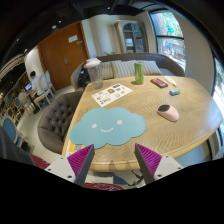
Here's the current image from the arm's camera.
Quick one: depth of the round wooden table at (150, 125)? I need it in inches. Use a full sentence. The distance from the camera to the round wooden table at (150, 125) is 12.3 in.
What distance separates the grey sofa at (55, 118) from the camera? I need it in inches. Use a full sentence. Looking through the camera, the grey sofa at (55, 118) is about 25.4 in away.
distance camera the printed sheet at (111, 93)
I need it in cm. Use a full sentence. Seen from the camera, the printed sheet at (111, 93) lies at a depth of 52.2 cm.
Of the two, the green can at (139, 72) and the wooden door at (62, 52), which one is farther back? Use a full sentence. Out of the green can at (139, 72) and the wooden door at (62, 52), the one further from the camera is the wooden door.
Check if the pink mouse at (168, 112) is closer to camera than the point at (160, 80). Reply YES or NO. YES
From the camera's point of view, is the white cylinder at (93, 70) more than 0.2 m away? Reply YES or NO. YES
